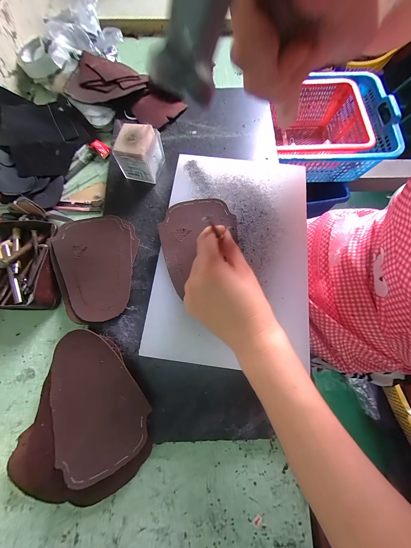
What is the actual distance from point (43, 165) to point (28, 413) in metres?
0.40

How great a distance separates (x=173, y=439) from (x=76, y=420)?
112 millimetres

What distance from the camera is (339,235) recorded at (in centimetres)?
32.4

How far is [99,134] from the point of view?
382mm

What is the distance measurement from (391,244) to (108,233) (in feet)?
1.21

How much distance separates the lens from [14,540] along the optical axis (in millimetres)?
220

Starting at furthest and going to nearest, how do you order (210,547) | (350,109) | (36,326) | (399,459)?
(399,459), (350,109), (36,326), (210,547)

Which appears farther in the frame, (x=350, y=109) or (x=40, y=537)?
(x=350, y=109)

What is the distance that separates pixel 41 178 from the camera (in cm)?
33.6

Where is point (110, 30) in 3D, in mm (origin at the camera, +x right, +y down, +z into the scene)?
(-186, -476, 378)

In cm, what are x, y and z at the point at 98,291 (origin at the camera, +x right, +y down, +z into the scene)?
(-14.9, 2.5, 27.1)

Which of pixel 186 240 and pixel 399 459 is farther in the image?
pixel 399 459

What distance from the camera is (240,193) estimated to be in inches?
11.25

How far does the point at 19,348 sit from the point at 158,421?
0.752 feet

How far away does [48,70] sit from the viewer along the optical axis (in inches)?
14.97

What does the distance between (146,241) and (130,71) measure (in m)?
0.37

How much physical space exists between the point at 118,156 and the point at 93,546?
0.48 meters

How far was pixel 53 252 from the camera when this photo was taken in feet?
0.90

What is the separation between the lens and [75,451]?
20.4cm

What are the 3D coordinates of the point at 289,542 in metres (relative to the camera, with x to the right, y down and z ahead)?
(0.095, 0.305, 0.220)

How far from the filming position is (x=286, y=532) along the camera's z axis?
222mm

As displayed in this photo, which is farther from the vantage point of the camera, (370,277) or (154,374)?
(370,277)

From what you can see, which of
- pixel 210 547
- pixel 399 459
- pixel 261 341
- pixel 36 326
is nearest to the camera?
pixel 261 341
